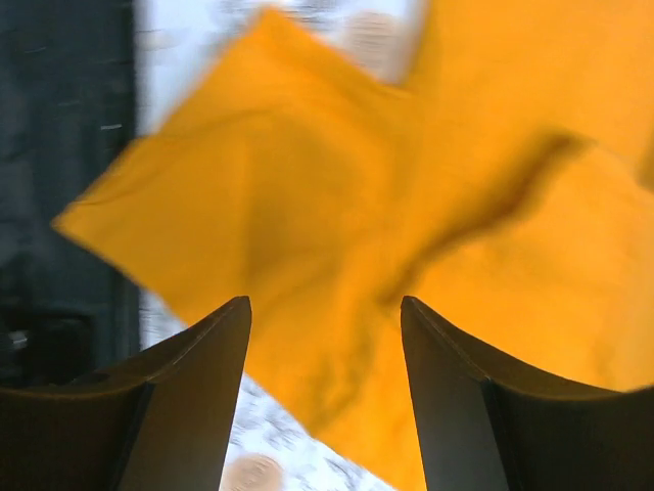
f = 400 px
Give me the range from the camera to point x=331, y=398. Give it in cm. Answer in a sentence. The camera is 23.7 cm from point x=331, y=398.
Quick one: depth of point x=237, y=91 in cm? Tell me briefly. 18.4 cm or so.
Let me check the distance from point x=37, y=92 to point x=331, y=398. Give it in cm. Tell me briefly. Estimated: 21.5 cm.
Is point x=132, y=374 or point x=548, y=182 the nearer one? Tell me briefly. Closer: point x=132, y=374
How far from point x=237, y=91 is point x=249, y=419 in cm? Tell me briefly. About 18.4 cm.
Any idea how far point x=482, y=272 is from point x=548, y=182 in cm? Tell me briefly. About 5.9 cm.
